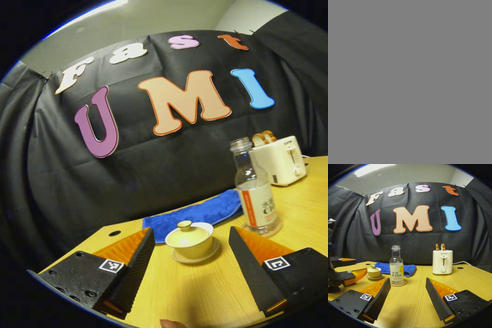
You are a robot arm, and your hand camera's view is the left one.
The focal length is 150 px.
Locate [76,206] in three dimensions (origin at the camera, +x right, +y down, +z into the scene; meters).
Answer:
(-0.438, 0.224, 0.596)

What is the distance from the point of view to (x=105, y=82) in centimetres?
60.4

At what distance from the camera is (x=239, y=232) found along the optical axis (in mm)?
108

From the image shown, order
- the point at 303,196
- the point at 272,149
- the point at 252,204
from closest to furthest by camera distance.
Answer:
the point at 252,204
the point at 303,196
the point at 272,149

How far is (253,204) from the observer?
18.1 centimetres

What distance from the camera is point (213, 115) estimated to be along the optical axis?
0.546m

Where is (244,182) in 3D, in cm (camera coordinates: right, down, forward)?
(12.0, 3.2, 19.2)

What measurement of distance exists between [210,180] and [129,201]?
365mm

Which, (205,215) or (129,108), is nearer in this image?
(205,215)

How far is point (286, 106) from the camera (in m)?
0.485

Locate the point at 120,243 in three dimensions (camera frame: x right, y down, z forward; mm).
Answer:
(-41, 76, 104)

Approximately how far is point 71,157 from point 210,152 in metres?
0.655

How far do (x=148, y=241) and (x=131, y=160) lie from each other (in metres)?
0.501

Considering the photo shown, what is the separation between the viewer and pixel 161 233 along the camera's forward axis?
33.0 centimetres

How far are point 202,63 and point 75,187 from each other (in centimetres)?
92.6

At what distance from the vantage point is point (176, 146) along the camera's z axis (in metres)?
0.569

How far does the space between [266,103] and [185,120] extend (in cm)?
41.6

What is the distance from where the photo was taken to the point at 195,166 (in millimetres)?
570

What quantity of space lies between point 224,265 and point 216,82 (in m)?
0.746

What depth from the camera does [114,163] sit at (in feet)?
1.978

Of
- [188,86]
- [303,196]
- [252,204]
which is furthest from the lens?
[188,86]

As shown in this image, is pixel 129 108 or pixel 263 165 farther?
pixel 129 108

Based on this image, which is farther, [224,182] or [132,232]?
[224,182]
